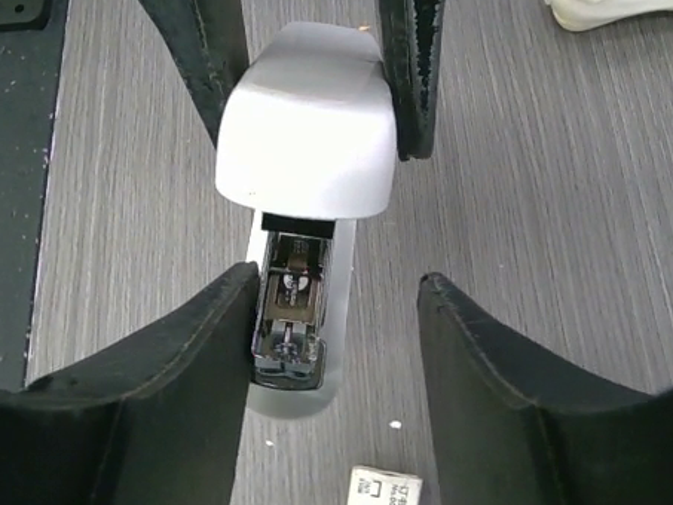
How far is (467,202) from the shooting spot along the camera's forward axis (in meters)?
0.311

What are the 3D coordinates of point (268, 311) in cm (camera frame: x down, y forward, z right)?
(1.4, 14.0, -1.6)

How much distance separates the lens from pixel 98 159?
0.336 metres

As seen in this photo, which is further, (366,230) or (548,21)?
(548,21)

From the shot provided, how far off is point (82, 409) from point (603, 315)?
284 mm

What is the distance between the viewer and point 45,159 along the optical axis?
1.109ft

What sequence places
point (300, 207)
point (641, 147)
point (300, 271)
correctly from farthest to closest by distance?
point (641, 147) → point (300, 271) → point (300, 207)

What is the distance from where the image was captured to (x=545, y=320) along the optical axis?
293 mm

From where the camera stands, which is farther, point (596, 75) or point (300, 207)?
point (596, 75)

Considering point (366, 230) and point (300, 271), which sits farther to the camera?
point (366, 230)

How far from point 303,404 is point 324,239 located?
42 mm

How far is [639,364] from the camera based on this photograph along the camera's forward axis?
0.932ft

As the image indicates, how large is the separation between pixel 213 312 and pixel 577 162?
0.260 meters

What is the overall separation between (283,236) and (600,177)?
0.232 m

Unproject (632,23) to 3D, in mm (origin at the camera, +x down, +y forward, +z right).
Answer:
(-135, 328, 174)

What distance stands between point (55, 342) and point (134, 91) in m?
0.150

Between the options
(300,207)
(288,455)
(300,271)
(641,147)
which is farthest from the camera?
(641,147)

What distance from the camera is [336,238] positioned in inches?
5.57

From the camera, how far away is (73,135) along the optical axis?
0.341m

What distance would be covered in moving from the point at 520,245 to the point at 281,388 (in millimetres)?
196

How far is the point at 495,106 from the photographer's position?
12.72 inches

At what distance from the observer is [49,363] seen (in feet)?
1.015

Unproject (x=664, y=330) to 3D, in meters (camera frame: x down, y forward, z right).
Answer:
(0.039, 0.287, 0.163)
